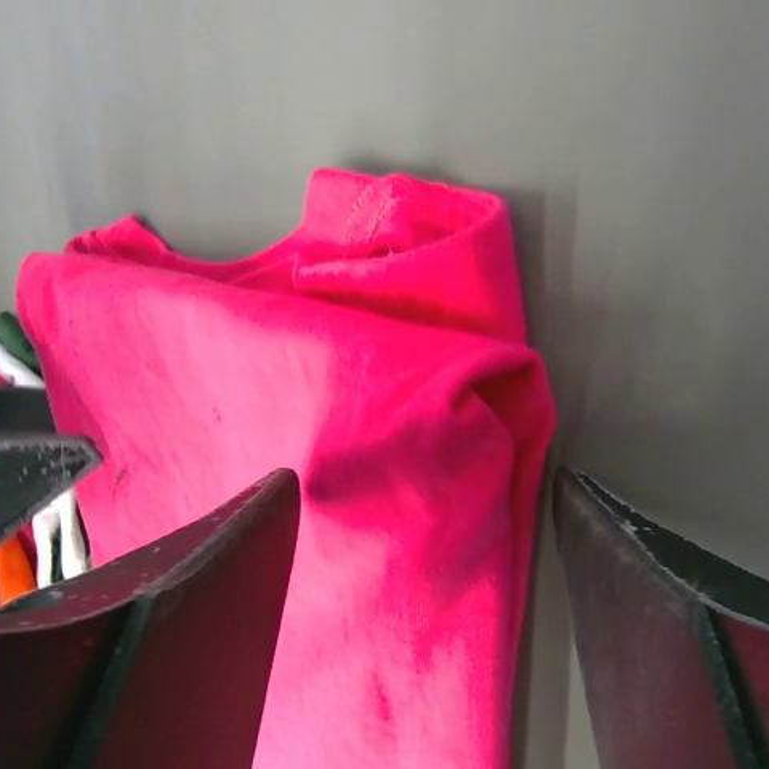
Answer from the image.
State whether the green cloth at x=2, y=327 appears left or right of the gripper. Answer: left
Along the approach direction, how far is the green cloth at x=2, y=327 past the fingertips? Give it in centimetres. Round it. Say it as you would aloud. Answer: eighteen centimetres
